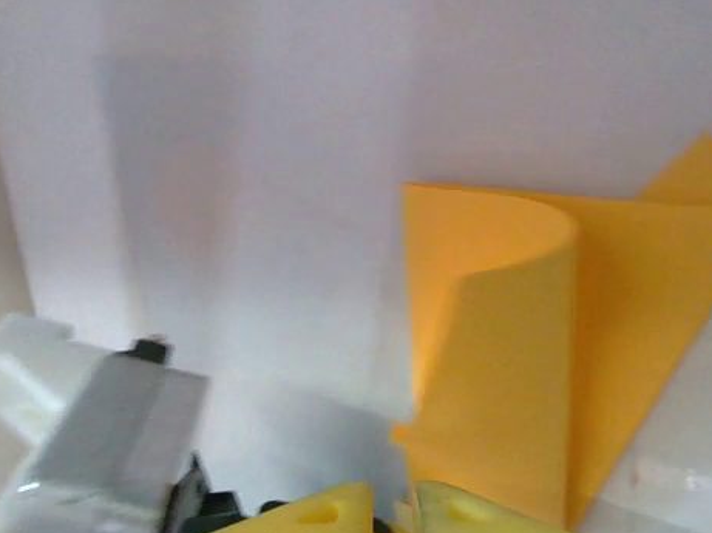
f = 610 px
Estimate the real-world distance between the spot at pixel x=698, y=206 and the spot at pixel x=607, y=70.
The straight-line distance between the spot at pixel x=698, y=206 and the spot at pixel x=607, y=70 is 3.0 cm.
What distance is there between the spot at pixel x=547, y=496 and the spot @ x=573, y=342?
The spot at pixel x=547, y=496 and the spot @ x=573, y=342 sit about 3.9 cm from each other.
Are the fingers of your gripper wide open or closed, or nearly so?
Closed or nearly closed
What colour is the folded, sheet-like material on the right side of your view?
It is yellow-orange.
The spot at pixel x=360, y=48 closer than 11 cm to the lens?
No.
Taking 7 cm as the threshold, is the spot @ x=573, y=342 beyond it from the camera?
Yes.
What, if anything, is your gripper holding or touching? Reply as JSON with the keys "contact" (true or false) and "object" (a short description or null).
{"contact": true, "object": "folded sheet-like material"}
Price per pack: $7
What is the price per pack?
$7
